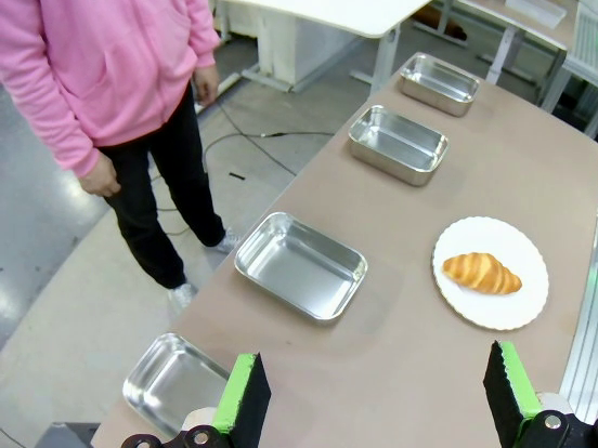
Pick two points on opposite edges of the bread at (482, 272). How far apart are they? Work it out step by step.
Physical span ≈ 6.6 cm
Edges: (482, 253), (482, 292)
Span in pixels = 292 - 253 = 39 px
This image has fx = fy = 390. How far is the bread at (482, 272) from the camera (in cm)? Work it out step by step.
Depth = focal length · physical span / span in pixels = 390 · 6.6 / 39 = 66.0 cm
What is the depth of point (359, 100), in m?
2.186
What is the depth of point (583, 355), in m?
0.761
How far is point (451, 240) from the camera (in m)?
0.684
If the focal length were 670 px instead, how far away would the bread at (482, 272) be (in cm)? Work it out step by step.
Depth = focal length · physical span / span in pixels = 670 · 6.6 / 39 = 113.4 cm
